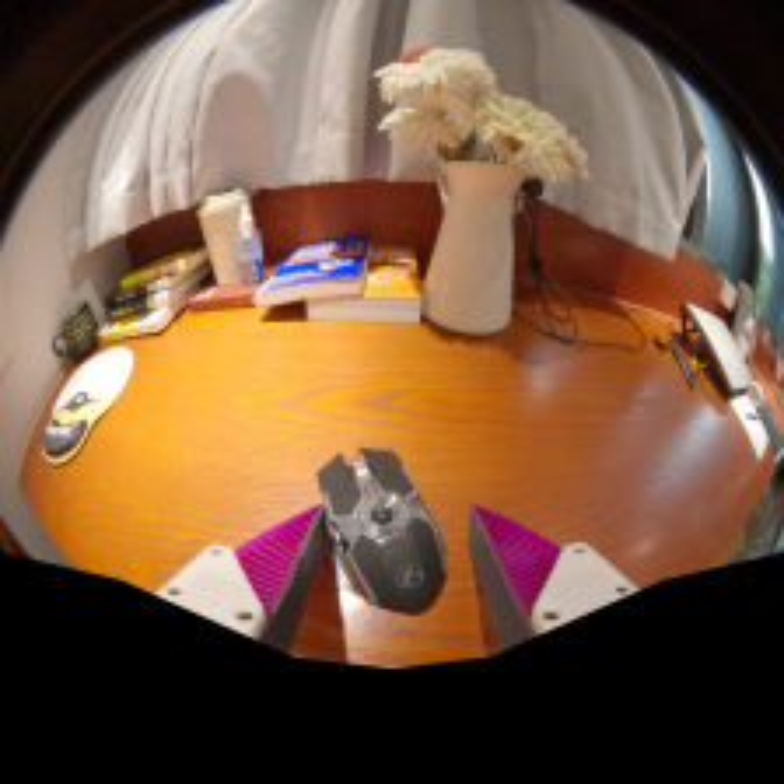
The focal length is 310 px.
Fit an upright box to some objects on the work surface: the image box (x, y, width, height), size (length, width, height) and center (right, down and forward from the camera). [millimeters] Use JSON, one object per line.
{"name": "black computer mouse", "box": [318, 448, 130, 164], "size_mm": [117, 61, 35], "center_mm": [-8, 87, 182]}

